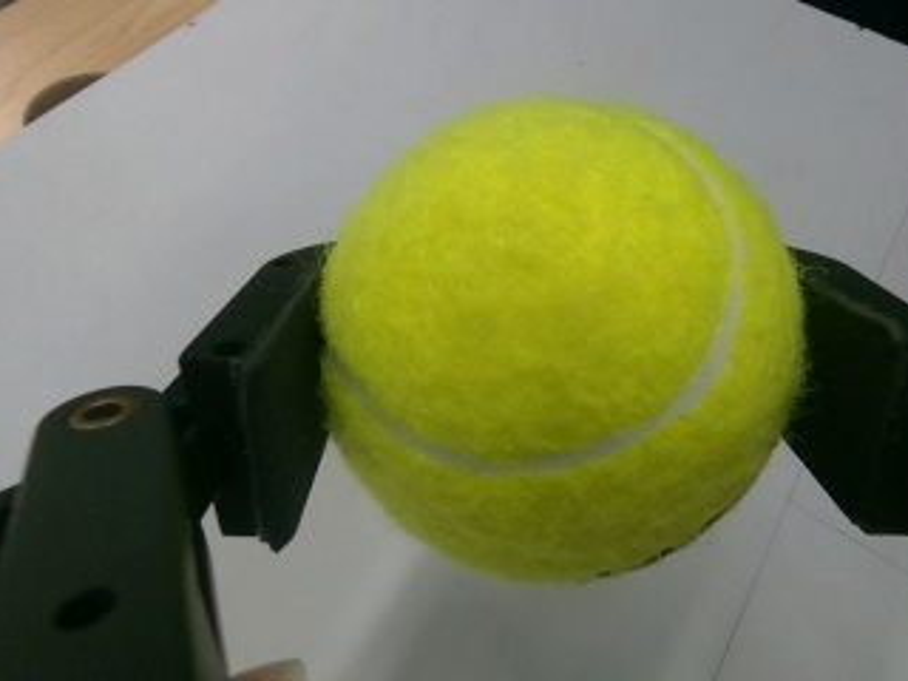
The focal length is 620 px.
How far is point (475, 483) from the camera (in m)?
0.078
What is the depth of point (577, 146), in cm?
8.1
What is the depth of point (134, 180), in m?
0.223
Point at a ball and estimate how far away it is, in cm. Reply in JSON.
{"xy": [560, 333], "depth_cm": 7.4}
